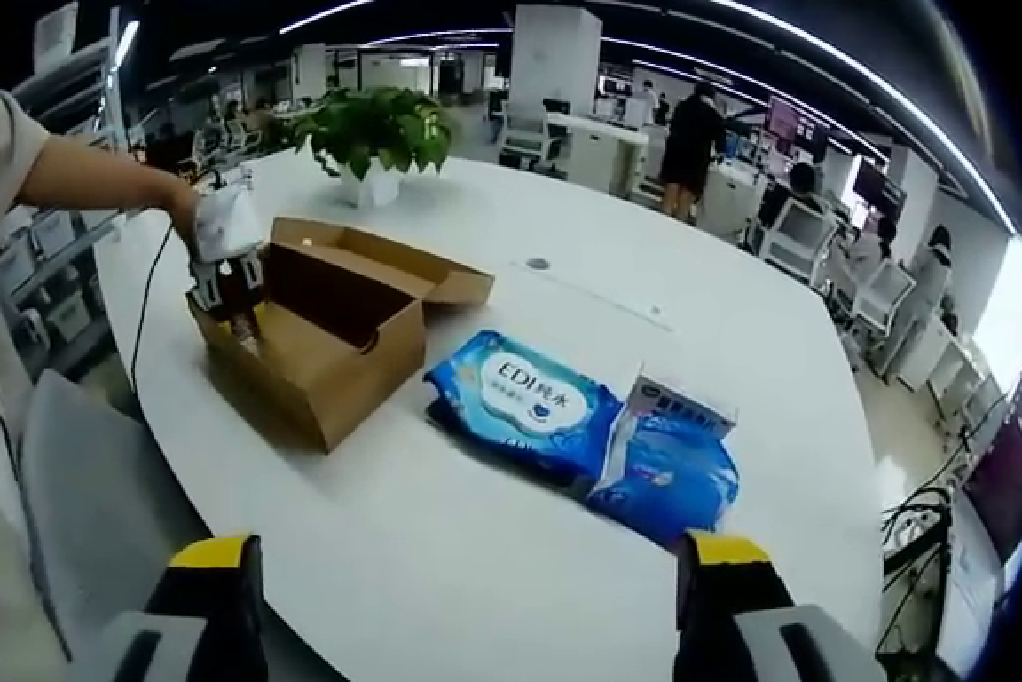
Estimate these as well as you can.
(1) If the potted plant and the blue wipes pack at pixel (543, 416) were accidentally swapped, on which side of the blue wipes pack would the potted plant then be, left or right?
Solution: right
(2) Starting at the camera, which would the arm touch after the longer straight move, the blue wipes pack or the potted plant?
Solution: the potted plant
(3) Which direction would be a mistaken instruction for sliding from the potted plant over to the blue wipes pack in this image, right or left?
Solution: left
(4) Compared with panning left, does panning the camera right carry less or more chance of the cardboard shoe box at pixel (346, 292) blocking the middle of the view?
Solution: less
